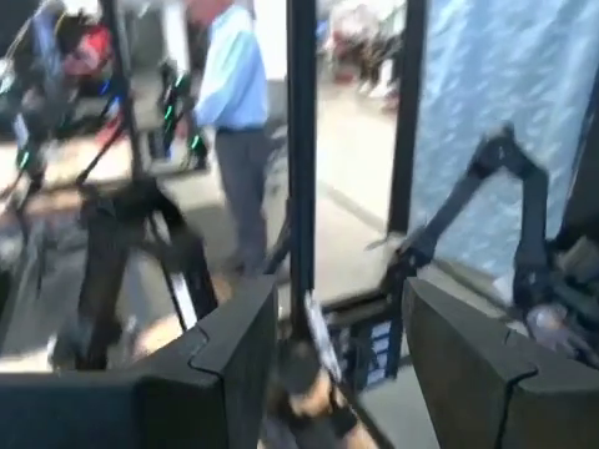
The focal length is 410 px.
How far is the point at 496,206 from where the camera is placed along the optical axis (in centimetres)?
236.9

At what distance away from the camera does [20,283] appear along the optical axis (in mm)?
2142

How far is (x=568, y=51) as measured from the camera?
179.0cm

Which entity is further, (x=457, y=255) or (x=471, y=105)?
(x=457, y=255)

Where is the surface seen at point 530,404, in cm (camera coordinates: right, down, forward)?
(3.2, 2.5, 5.5)

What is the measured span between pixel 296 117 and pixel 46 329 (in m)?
1.919

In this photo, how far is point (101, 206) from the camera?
44.1 centimetres

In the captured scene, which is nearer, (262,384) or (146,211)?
(262,384)

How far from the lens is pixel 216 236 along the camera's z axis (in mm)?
2877

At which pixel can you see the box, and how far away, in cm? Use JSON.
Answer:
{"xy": [338, 329], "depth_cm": 82.6}

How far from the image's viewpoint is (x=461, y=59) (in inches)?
86.67

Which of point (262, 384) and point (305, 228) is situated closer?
point (262, 384)

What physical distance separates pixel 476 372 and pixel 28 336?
231.8 cm

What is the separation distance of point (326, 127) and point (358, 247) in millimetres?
1665

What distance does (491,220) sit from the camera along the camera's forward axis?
7.938 feet

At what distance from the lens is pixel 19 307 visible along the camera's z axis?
206.0 cm

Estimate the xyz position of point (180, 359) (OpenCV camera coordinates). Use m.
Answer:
(-0.019, 0.021, 0.063)

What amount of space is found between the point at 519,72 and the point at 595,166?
0.589 metres
